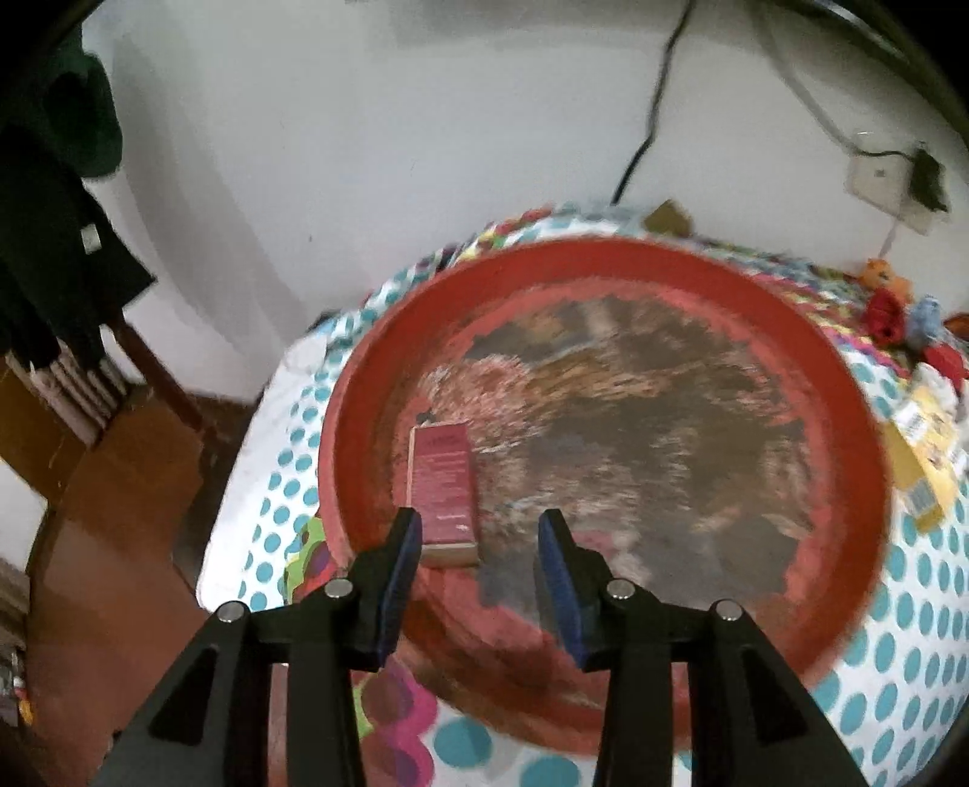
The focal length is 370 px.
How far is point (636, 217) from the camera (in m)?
0.32
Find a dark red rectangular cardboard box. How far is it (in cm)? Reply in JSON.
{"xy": [441, 484], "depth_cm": 15.6}
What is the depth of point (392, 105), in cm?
30.6
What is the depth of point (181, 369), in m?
1.05
